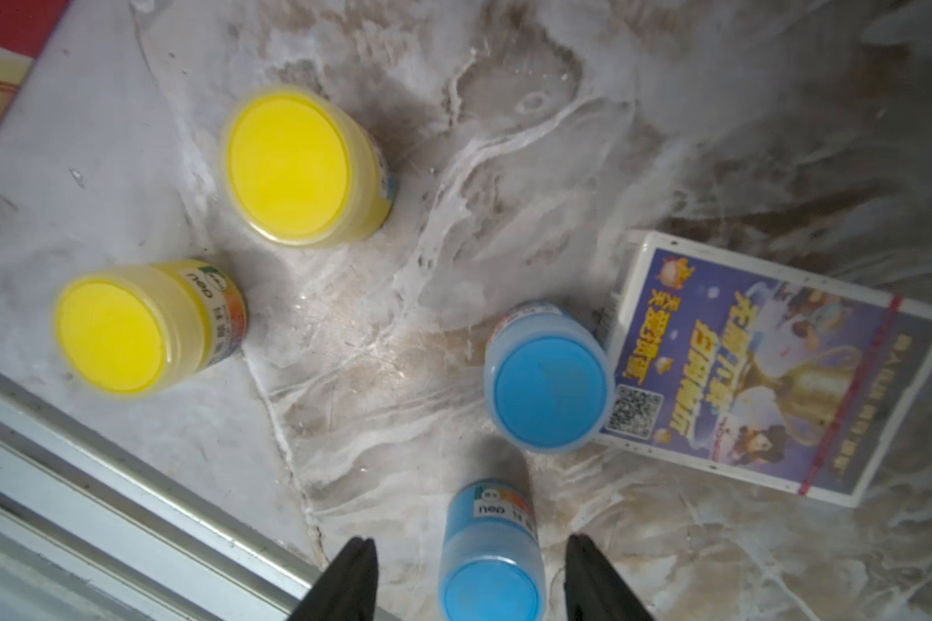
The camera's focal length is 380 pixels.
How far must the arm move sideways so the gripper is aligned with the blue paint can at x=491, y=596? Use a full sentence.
To be in line with the blue paint can at x=491, y=596, the fingertips should slide 0.5 centimetres right.

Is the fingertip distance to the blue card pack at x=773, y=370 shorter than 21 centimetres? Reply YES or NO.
YES.

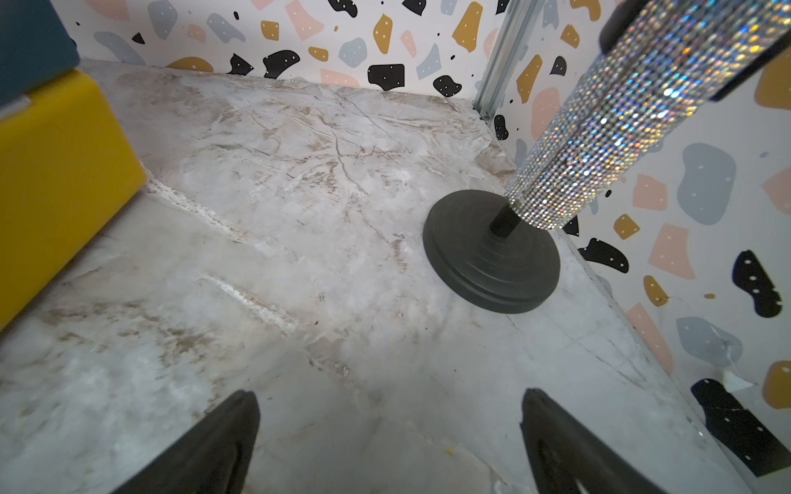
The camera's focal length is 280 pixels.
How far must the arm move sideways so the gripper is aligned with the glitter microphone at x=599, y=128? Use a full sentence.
To be in line with the glitter microphone at x=599, y=128, the fingertips should slide 8.0 centimetres right.

